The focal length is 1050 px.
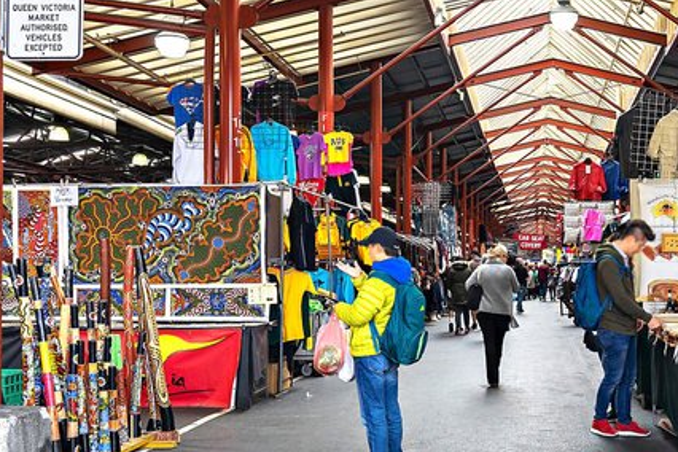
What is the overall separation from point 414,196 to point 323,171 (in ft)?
47.8

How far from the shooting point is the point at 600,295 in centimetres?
822

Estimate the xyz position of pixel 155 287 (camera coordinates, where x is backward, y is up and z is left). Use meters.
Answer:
(-10.80, -0.62, 1.84)

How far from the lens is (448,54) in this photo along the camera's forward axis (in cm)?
2246

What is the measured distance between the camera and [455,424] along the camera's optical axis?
9.30 metres

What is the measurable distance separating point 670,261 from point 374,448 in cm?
576

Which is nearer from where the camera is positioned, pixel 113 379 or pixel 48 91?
pixel 113 379

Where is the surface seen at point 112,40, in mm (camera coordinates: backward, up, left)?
(-17784, 3075, 3740)

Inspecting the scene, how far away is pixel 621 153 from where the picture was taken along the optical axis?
571 inches

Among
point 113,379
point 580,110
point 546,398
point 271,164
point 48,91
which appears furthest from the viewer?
point 580,110

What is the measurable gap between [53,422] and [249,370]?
12.1 ft

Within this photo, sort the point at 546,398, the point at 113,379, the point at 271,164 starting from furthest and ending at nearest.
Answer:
1. the point at 271,164
2. the point at 546,398
3. the point at 113,379

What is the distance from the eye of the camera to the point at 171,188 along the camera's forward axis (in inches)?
434

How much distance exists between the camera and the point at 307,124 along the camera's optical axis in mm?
27436

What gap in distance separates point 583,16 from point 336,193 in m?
7.84

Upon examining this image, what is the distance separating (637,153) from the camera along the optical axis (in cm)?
1437

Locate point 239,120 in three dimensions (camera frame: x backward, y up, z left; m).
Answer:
(-12.73, 1.27, 1.18)

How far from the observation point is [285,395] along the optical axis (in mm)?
11550

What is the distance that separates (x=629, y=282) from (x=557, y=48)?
18.2 metres

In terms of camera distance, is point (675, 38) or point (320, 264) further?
point (675, 38)

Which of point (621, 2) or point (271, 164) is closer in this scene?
point (271, 164)

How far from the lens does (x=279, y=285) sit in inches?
443

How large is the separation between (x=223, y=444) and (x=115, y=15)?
8755mm
